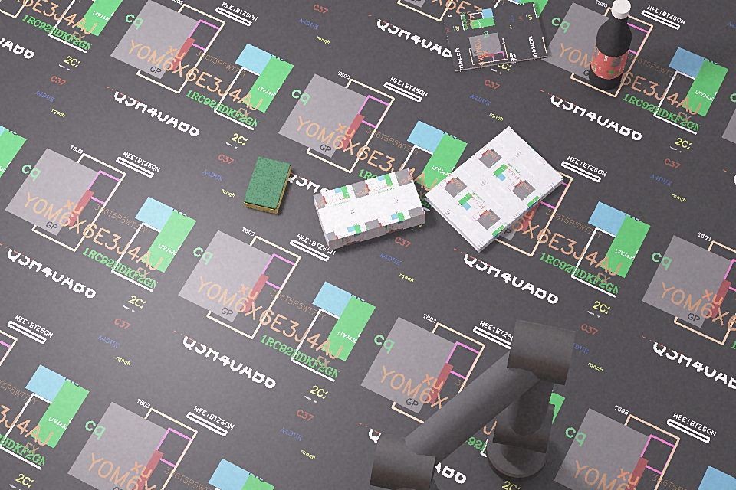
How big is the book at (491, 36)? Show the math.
True size ≈ 17.2 cm
Opposite edges: (448, 44), (540, 29)
Apparent size = √((540 − 448)² + (44 − 29)²) = 93 px
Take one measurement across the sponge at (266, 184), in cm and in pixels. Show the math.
True size ≈ 6.1 cm
Opposite edges: (251, 179), (284, 190)
Apparent size = √((284 − 251)² + (190 − 179)²) = 35 px
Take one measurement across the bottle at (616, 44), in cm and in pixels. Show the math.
True size ≈ 5.8 cm
Opposite edges: (596, 40), (629, 48)
Apparent size = √((629 − 596)² + (48 − 40)²) = 34 px
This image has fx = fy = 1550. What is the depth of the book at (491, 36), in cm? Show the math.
Depth = focal length × true size / apparent size = 1550 × 17.2 / 93 = 286.7 cm
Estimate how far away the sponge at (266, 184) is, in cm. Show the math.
Depth = focal length × true size / apparent size = 1550 × 6.1 / 35 = 270.1 cm
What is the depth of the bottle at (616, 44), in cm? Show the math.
Depth = focal length × true size / apparent size = 1550 × 5.8 / 34 = 264.4 cm
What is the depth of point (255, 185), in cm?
271.0
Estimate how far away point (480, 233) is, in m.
2.67
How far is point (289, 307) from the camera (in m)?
2.64
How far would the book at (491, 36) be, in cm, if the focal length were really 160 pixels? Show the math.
Depth = focal length × true size / apparent size = 160 × 17.2 / 93 = 29.6 cm
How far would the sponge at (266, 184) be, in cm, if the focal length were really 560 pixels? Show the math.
Depth = focal length × true size / apparent size = 560 × 6.1 / 35 = 97.6 cm
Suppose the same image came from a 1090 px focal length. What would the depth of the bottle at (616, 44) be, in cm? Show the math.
Depth = focal length × true size / apparent size = 1090 × 5.8 / 34 = 185.9 cm
